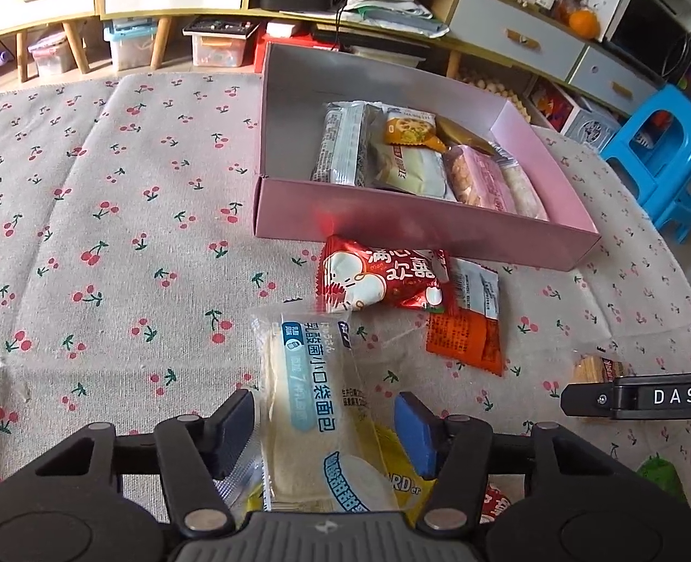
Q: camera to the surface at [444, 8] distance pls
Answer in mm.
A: 922 mm
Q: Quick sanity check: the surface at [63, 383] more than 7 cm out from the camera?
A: Yes
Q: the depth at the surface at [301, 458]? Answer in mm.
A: 129 mm
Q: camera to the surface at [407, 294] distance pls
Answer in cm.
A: 21.8 cm
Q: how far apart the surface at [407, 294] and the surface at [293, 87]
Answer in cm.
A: 23.3 cm
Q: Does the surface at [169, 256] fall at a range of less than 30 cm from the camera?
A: Yes
